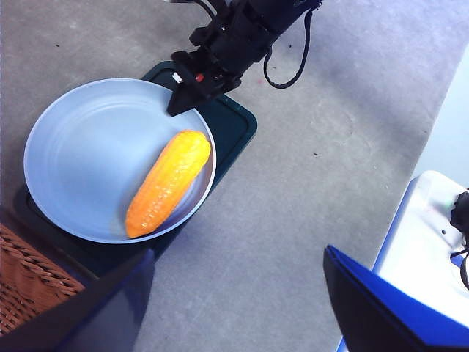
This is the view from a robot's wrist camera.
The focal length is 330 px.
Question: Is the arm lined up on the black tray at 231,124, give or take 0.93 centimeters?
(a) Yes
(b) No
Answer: (b) No

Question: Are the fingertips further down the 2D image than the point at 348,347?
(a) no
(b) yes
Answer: (a) no

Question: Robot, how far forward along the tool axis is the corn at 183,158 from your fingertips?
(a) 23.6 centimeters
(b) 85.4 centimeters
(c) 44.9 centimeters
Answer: (a) 23.6 centimeters

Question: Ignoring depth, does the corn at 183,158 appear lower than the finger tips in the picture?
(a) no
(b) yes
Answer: (a) no

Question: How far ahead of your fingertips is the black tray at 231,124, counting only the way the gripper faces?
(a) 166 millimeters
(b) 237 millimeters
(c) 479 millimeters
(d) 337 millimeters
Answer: (d) 337 millimeters

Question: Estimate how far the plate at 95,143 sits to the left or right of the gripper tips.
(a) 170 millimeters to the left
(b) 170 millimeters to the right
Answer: (a) 170 millimeters to the left

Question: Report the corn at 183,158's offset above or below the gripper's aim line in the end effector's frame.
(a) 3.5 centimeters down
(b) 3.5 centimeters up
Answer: (a) 3.5 centimeters down

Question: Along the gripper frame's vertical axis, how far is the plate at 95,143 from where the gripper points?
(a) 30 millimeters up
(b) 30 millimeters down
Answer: (b) 30 millimeters down

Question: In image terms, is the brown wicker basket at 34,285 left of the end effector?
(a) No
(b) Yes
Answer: (b) Yes

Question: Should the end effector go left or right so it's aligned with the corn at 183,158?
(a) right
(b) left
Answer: (b) left

